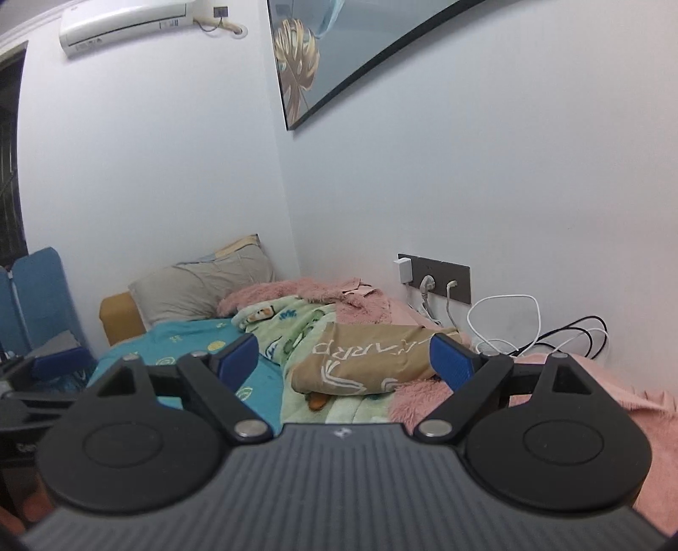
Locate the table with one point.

Not found

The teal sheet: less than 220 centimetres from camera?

Yes

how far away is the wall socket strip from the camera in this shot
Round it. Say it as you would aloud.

Seventy-one centimetres

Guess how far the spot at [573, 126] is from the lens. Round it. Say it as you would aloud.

Thirty-four centimetres

